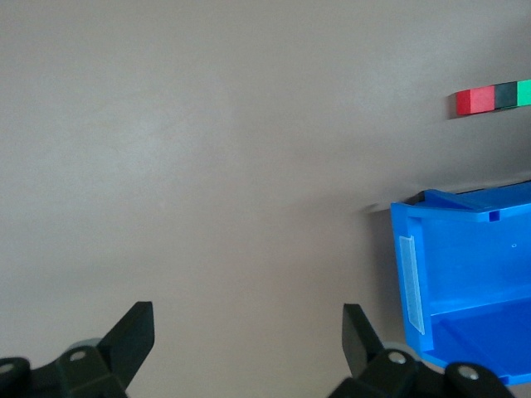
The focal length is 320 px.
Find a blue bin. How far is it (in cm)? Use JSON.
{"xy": [463, 244], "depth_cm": 53.6}
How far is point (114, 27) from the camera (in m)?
0.47
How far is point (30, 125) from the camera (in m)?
0.50
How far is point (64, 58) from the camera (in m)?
0.48
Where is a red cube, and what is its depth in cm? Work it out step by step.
Position in the image: (474, 99)
Opposite edges: (473, 89), (477, 112)
Size in pixels = sqrt((477 - 473)^2 + (112 - 89)^2) = 23 px
True size ≈ 3.5 cm
Depth = focal length * true size / size in pixels = 320 * 3.5 / 23 = 48.7 cm
